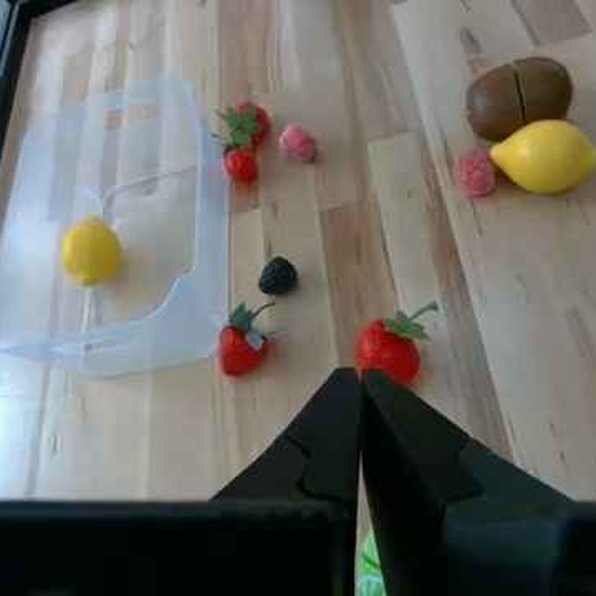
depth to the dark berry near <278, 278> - 14 inches.
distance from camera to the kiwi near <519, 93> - 13 inches.
